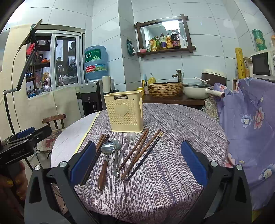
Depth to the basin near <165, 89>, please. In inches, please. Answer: Close to 36.6 in.
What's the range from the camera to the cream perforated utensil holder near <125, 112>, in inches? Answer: Estimated at 15.3 in.
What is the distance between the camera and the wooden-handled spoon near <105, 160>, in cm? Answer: Depth: 25.1 cm.
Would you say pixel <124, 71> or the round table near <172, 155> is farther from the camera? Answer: Farther: pixel <124, 71>
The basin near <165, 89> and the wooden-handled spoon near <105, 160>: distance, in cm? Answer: Best guess: 82.4 cm.
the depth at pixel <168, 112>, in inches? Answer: About 23.6 in from the camera.
